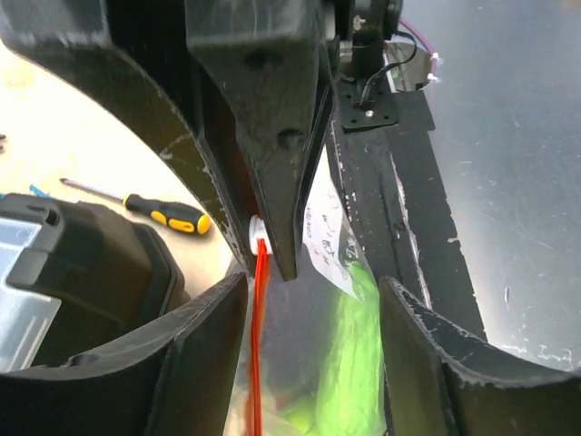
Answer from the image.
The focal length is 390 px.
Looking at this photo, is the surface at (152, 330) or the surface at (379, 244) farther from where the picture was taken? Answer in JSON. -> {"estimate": "surface at (379, 244)"}
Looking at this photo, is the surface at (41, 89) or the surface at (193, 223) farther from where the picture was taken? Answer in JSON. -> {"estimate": "surface at (41, 89)"}
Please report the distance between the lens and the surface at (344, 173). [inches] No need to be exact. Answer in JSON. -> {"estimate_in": 18}
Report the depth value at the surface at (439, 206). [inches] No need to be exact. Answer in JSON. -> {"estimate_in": 16}
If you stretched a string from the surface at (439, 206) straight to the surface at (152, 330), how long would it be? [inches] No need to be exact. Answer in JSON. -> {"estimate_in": 15}
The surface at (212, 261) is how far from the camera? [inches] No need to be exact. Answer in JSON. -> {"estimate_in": 17}
